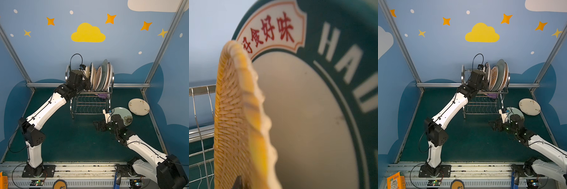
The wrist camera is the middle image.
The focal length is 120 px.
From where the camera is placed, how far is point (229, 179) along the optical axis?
0.344ft

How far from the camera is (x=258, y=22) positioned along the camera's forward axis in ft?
0.297

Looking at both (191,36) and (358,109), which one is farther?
(191,36)

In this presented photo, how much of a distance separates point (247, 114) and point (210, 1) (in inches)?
10.38

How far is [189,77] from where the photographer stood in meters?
0.271

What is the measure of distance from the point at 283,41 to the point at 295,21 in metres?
0.012

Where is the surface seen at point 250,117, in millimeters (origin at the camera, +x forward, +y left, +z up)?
(57, 16, -11)

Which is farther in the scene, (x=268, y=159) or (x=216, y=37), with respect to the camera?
(x=216, y=37)

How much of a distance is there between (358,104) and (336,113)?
10 millimetres

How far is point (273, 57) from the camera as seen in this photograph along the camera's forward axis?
92mm

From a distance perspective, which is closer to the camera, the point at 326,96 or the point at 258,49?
the point at 326,96

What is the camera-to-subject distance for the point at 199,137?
1.122 feet

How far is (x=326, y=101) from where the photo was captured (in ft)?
0.243

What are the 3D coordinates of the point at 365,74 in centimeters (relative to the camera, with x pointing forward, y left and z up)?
(6.2, -3.2, 0.7)

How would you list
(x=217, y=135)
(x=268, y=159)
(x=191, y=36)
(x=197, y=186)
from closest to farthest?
(x=268, y=159) < (x=217, y=135) < (x=191, y=36) < (x=197, y=186)

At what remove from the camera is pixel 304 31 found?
7.5 cm

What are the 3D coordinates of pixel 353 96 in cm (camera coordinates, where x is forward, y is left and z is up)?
(6.5, -3.0, -0.1)

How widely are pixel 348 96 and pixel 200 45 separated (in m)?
0.298

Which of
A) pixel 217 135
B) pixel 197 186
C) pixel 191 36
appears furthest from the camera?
pixel 197 186

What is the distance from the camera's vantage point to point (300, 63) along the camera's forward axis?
0.081 m

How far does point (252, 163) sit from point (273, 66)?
64mm

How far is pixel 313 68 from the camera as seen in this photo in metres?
0.076

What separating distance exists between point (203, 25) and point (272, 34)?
0.763 ft
